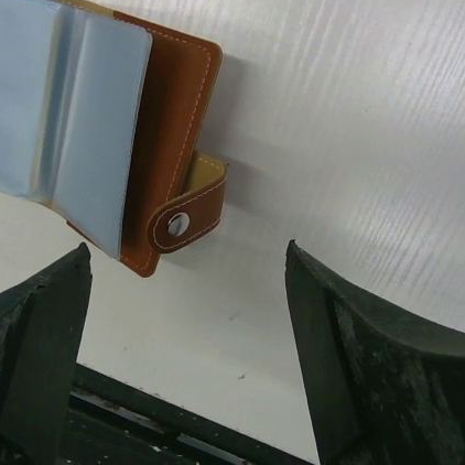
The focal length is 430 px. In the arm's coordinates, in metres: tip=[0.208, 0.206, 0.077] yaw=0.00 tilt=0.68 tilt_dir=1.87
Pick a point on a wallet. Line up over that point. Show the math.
Wallet: at (63, 101)
Where the gripper would land: (199, 243)
Error right in the picture ≈ -0.072 m
Error up in the picture ≈ 0.054 m
Picture right, in the arm's axes = (cos(yaw), sin(yaw)) = (cos(0.00), sin(0.00)) = (1.000, 0.000)
Picture up, in the arm's axes = (-sin(yaw), cos(yaw)) = (0.000, 1.000)
Move = error right · picture right + error up · picture up = -0.072 · (1.000, 0.000) + 0.054 · (0.000, 1.000) = (-0.072, 0.054) m
New position = tip + move = (0.208, 0.206) + (-0.072, 0.054) = (0.136, 0.260) m
Distance to move = √((-0.072)² + 0.054²) = 0.090 m
Lined up already (within 0.02 m)? 0.090 ≥ 0.02, so no
